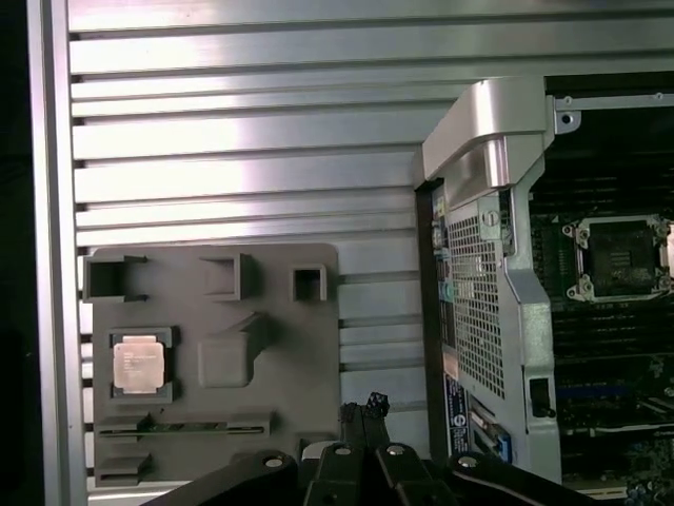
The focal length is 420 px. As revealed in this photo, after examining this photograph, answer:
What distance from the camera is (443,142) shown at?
10.83 inches

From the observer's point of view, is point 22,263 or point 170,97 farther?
point 22,263

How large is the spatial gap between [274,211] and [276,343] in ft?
0.391

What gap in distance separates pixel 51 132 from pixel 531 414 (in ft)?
1.465

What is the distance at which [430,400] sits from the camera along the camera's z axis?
0.365 meters

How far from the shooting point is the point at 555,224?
0.368 meters

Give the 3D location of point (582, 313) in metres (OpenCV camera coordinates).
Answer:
(0.218, 0.049, 0.366)

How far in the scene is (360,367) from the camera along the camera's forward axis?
381mm

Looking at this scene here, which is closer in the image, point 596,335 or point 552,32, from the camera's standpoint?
point 596,335

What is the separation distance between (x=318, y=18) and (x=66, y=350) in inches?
15.10

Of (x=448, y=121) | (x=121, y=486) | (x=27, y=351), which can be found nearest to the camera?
(x=448, y=121)

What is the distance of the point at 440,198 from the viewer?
1.128 ft

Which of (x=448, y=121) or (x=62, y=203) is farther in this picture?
(x=62, y=203)

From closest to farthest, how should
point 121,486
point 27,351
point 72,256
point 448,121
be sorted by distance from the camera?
point 448,121, point 121,486, point 72,256, point 27,351

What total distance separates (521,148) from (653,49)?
30.3cm

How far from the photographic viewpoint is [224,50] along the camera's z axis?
386 mm

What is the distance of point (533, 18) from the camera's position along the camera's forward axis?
0.391 m

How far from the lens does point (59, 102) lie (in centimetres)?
38.1

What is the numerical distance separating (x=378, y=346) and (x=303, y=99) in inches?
9.34

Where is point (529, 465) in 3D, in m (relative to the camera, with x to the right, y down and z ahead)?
(0.100, 0.107, 0.214)

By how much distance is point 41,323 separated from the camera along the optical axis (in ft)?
1.228

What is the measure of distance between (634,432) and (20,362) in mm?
1449

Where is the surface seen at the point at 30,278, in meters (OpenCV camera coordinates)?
(-0.891, 0.059, 1.202)
